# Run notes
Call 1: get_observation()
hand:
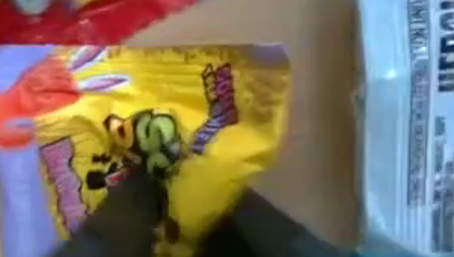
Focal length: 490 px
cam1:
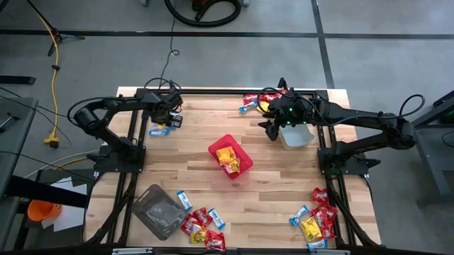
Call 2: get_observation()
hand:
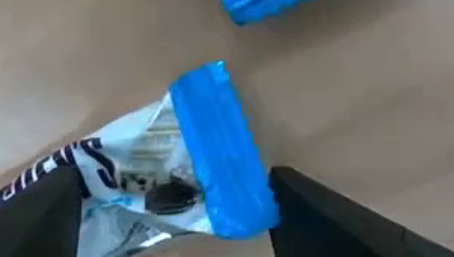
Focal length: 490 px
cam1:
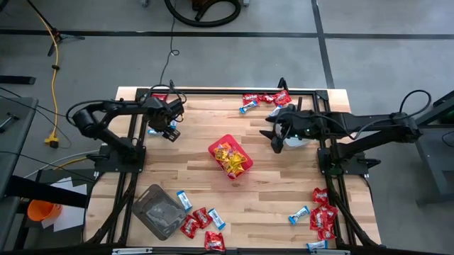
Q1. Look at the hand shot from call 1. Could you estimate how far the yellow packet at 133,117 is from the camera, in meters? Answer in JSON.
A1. {"answer_m": 0.095}

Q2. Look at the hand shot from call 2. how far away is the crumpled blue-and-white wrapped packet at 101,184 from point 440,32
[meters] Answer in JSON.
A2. {"answer_m": 0.071}

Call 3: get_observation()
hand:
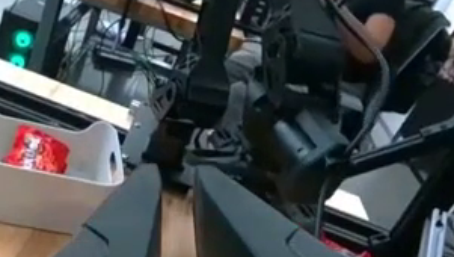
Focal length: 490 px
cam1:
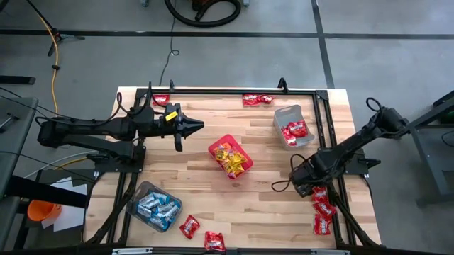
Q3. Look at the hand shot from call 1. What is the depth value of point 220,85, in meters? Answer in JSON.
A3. {"answer_m": 0.094}

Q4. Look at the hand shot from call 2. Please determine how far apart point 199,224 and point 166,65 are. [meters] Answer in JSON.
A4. {"answer_m": 0.033}

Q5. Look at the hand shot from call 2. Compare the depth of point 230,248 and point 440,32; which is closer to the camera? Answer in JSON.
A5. {"answer": "point 440,32"}

